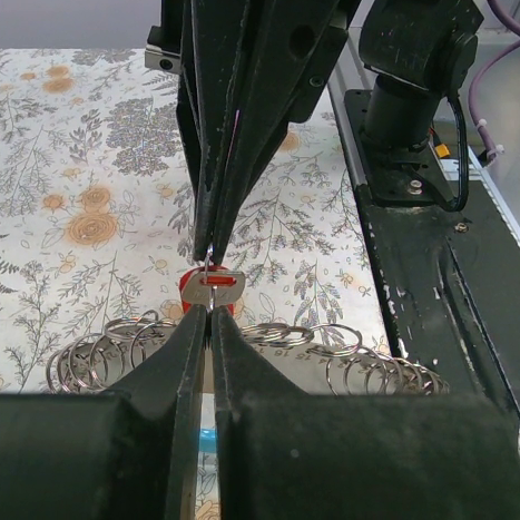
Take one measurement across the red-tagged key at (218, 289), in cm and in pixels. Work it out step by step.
True size ≈ 2.6 cm
Edges: (179, 288), (243, 290)
Apparent size = √((243 - 179)² + (290 - 288)²) = 64 px
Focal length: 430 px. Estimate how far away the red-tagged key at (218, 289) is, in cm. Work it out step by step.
Distance = focal length × true size / apparent size = 430 × 2.6 / 64 = 17.5 cm
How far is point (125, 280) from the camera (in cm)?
33.9
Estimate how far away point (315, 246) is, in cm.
35.9
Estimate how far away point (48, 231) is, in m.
0.377
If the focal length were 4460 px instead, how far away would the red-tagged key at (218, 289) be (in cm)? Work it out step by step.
Distance = focal length × true size / apparent size = 4460 × 2.6 / 64 = 181.2 cm
